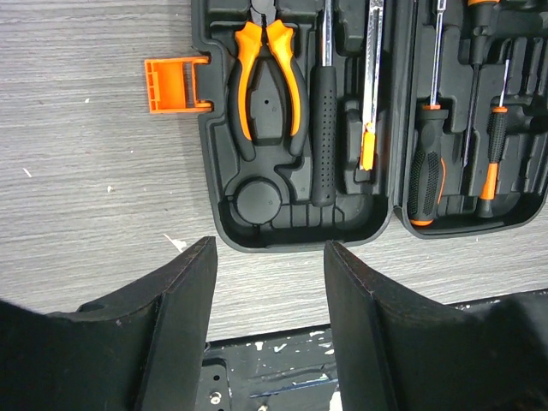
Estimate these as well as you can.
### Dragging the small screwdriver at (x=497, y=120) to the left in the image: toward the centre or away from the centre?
toward the centre

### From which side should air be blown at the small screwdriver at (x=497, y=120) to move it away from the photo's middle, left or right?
left

